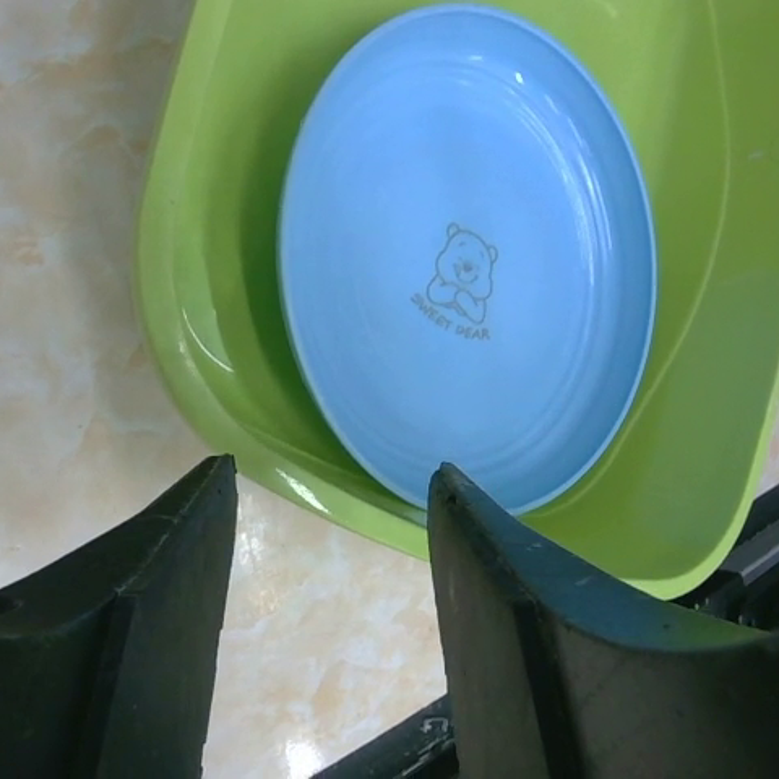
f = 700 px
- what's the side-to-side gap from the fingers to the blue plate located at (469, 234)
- 6.0 centimeters right.
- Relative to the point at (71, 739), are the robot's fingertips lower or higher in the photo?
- Higher.
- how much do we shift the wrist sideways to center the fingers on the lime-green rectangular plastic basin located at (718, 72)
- 20.6 centimeters right.
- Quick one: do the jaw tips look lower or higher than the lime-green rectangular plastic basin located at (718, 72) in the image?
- Lower.
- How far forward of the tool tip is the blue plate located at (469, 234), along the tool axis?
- Around 15.9 centimeters.
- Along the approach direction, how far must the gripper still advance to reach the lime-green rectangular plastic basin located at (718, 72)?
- Around 28.4 centimeters.
